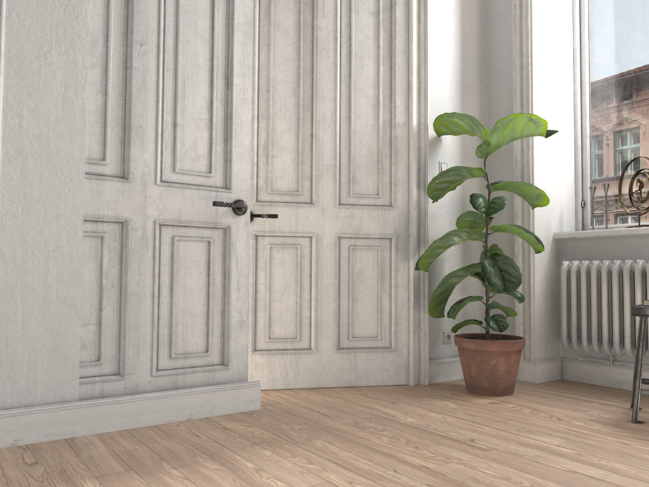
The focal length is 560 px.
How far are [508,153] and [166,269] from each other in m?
2.36

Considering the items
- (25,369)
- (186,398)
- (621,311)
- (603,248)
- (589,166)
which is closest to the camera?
(25,369)

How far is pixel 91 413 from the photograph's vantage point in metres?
2.30

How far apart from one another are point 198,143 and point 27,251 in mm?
895

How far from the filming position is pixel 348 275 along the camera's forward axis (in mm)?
3345

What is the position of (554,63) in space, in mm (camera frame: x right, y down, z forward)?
(1517, -1219, 3712)

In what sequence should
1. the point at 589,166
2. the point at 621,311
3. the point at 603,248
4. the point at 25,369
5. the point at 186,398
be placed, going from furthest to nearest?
1. the point at 589,166
2. the point at 603,248
3. the point at 621,311
4. the point at 186,398
5. the point at 25,369

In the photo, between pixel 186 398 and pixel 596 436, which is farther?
pixel 186 398

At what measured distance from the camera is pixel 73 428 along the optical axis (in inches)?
88.8

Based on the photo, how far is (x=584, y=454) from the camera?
2079 millimetres

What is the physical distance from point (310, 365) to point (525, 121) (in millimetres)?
1809

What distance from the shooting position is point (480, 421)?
2548mm

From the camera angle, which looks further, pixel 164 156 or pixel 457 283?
pixel 457 283

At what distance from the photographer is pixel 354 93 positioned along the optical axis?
11.2ft

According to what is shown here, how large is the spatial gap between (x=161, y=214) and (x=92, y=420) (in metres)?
0.91

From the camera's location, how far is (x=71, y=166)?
2.31 meters

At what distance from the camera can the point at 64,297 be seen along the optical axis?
7.48 feet

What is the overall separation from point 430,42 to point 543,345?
204 cm

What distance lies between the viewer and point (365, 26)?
3.44 m

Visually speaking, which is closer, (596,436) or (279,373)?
(596,436)

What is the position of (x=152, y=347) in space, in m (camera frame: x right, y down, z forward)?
(-0.76, 0.44, 2.50)

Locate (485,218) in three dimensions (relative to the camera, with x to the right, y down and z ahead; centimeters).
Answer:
(95, -18, 332)

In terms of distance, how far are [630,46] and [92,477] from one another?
381 centimetres
